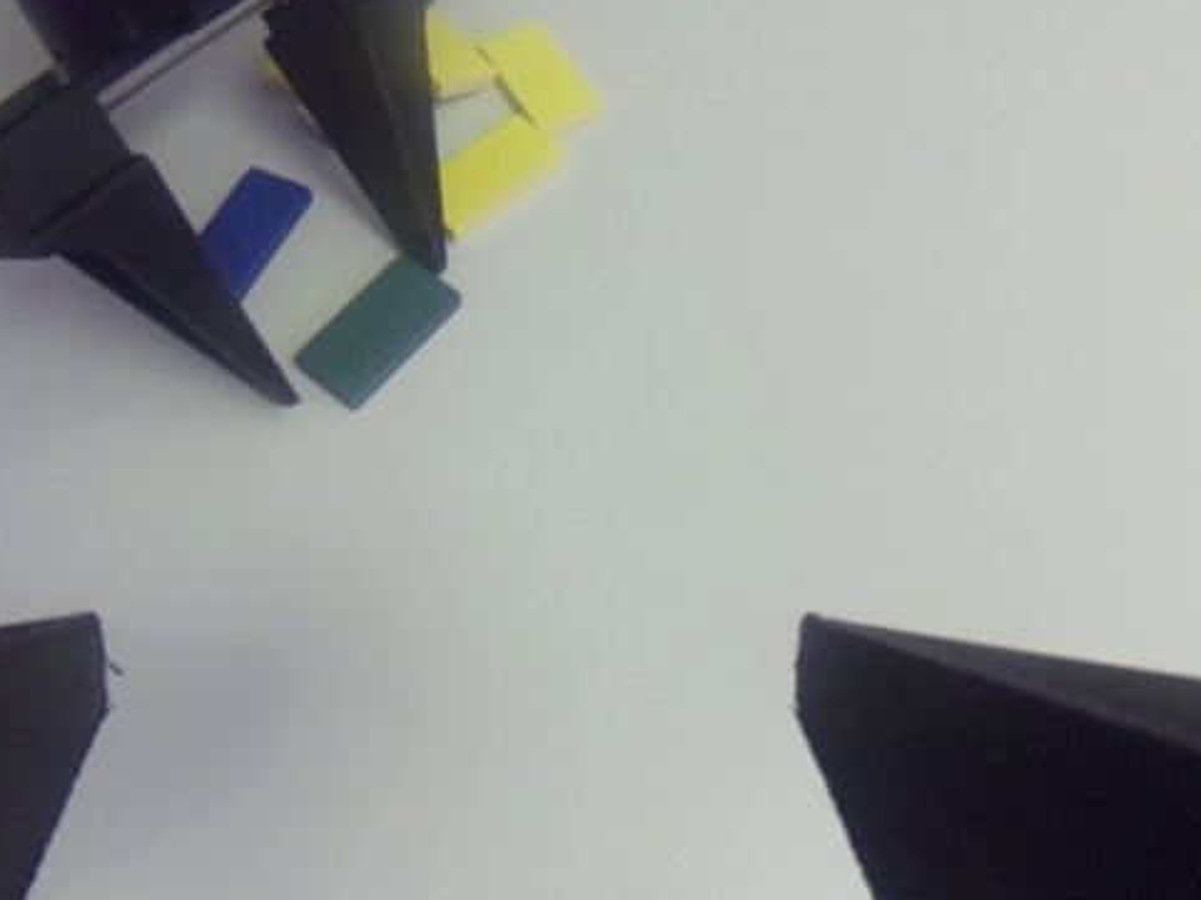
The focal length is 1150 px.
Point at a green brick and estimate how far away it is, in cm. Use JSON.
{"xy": [375, 332], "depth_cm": 29.7}
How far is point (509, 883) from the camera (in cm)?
22.9
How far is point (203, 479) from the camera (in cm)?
28.3
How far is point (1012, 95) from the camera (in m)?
0.333
